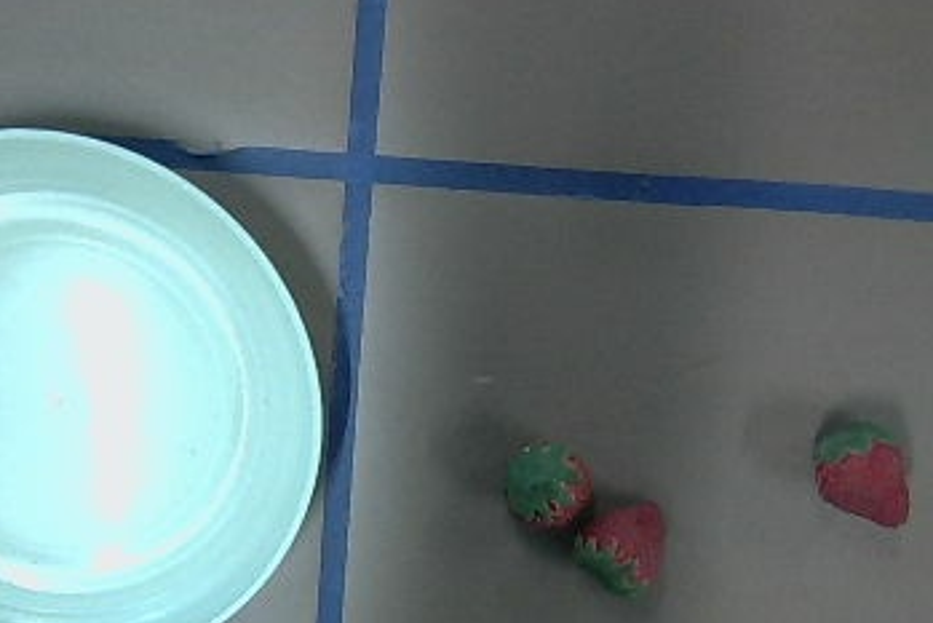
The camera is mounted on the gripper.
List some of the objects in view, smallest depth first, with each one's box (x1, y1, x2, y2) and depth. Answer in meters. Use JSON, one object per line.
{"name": "red strawberry", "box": [815, 422, 909, 527], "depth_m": 0.430}
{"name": "red strawberry", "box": [505, 441, 593, 529], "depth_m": 0.433}
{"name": "red strawberry", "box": [572, 503, 666, 596], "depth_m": 0.437}

